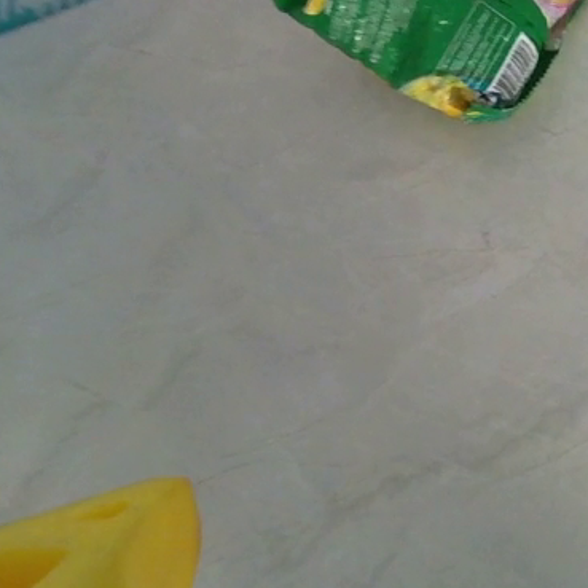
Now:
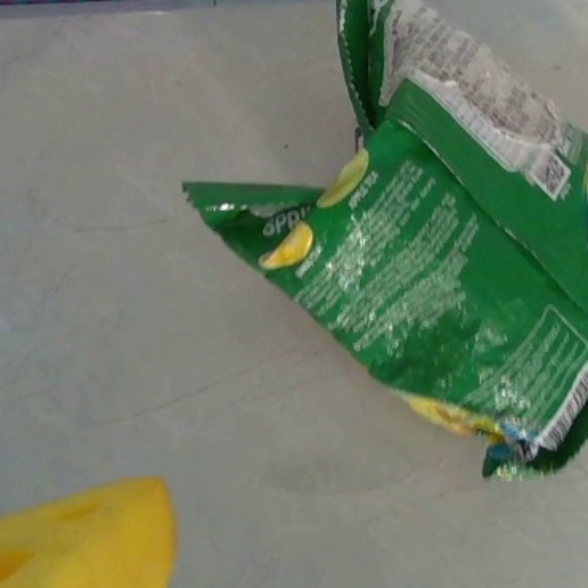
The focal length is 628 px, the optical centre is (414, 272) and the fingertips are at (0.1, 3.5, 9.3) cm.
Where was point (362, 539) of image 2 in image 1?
[409, 199]
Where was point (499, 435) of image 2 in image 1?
[471, 99]
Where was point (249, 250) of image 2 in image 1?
[298, 8]
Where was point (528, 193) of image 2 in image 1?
out of view
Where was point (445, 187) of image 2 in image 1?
out of view
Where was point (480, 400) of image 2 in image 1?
[445, 66]
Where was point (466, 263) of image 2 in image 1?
out of view
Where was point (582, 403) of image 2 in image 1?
[525, 71]
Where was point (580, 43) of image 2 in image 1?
out of view
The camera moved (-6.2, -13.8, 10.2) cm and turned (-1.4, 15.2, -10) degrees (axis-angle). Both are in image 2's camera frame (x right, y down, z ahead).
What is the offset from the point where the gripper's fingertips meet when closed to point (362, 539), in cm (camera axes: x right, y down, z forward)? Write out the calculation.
Same point in image 1: (409, 199)
Lens distortion: small
With the camera's turn undone = (409, 199) rotated by (1.4, -15.2, 10) degrees = (254, 166)
Parallax in y = 166 - 539 = -373 px
Pixels from centre = 166 - 272 = -106 px
Depth = (focal length * move down - pixels from centre * move ahead) / parallax = (628 * (-13.8) - (-106) * 10.2) / (-373) = (-8666.4 - (-1081.2)) / (-373) = -7585.2 / (-373) = 20.3 cm
Right of the camera = (x - centre x) * depth / focal length = (362 - 414) * 20.3 / 628 = -1.7 cm
Down from the camera = (y - centre y) * depth / focal length = (539 - 272) * 20.3 / 628 = 8.6 cm
From the fingertips = (right, down, depth) - fingertips = (-1.7, 8.6, 20.3) - (0.1, 3.5, 9.3) = (-1.8, 5.1, 11.0) cm
If I closed now, would that point be between the fingertips? no
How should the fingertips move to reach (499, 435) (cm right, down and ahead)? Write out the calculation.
Same point in image 1: (471, 99)
Lens distortion: small
With the camera's turn undone = (471, 99) rotated by (1.4, -15.2, 10) degrees = (335, 80)
Parallax in y = 80 - 435 = -355 px
Pixels from centre = 80 - 272 = -192 px
Depth = (focal length * move down - pixels from centre * move ahead) / parallax = (628 * (-13.8) - (-192) * 10.2) / (-355) = (-8666.4 - (-1958.4)) / (-355) = -6708 / (-355) = 18.9 cm
Right of the camera = (x - centre x) * depth / focal length = (499 - 414) * 18.9 / 628 = 2.6 cm
Down from the camera = (y - centre y) * depth / focal length = (435 - 272) * 18.9 / 628 = 4.9 cm
From the fingertips = (right, down, depth) - fingertips = (2.6, 4.9, 18.9) - (0.1, 3.5, 9.3) = (2.5, 1.4, 9.6) cm
If I closed now, would that point be between the fingertips? no
